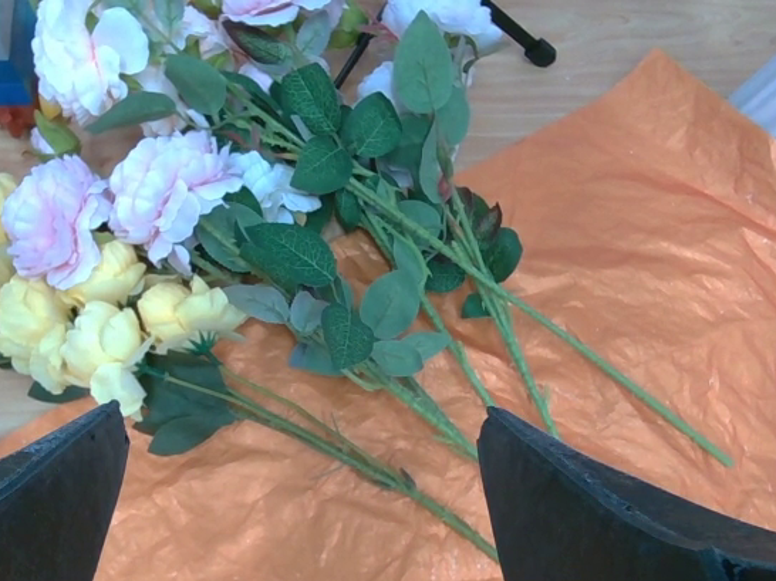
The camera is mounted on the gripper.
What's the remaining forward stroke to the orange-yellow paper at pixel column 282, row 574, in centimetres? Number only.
3.5
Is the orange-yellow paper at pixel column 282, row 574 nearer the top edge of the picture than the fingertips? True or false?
false
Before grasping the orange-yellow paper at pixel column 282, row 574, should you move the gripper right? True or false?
false
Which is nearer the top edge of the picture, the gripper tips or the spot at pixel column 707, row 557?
the gripper tips
